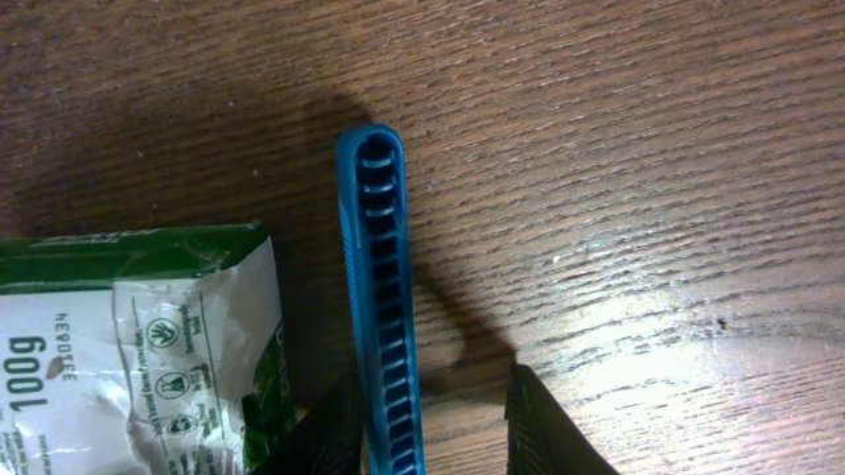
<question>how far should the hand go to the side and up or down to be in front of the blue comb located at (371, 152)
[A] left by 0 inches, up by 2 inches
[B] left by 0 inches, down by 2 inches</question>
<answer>A</answer>
